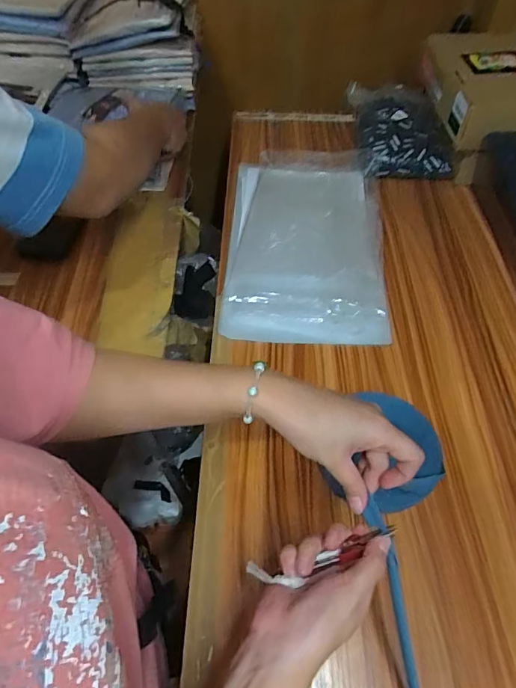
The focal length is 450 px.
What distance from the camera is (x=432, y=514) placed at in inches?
19.16

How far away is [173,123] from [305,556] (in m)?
0.727

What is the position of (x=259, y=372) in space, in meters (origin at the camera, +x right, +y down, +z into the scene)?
(0.001, 0.022, 0.347)

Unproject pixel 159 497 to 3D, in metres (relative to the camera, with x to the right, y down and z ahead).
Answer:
(-0.288, 0.450, 1.307)

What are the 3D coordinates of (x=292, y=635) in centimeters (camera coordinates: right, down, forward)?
(2.3, 19.4, 29.7)

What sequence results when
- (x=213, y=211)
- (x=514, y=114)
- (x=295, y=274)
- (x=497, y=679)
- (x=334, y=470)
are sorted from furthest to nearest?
(x=213, y=211), (x=514, y=114), (x=295, y=274), (x=497, y=679), (x=334, y=470)

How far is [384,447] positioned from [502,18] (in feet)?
3.297

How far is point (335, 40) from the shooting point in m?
1.292

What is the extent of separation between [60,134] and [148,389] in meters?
0.272

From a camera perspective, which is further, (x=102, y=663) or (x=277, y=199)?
(x=277, y=199)

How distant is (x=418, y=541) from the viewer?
18.46 inches

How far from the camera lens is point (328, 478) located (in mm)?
488

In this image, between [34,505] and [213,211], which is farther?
[213,211]

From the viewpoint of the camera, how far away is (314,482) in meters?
0.486

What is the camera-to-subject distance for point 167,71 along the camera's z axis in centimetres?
89.8

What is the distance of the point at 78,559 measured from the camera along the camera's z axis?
213 millimetres

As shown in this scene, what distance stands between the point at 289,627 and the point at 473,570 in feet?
0.849

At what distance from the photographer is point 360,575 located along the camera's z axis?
0.321 metres

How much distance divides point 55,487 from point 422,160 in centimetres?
79.6

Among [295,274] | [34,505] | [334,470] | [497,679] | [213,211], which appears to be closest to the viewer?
[34,505]

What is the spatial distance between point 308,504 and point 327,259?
1.139 ft

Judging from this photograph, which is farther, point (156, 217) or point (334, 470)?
point (156, 217)

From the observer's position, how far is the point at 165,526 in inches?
50.96
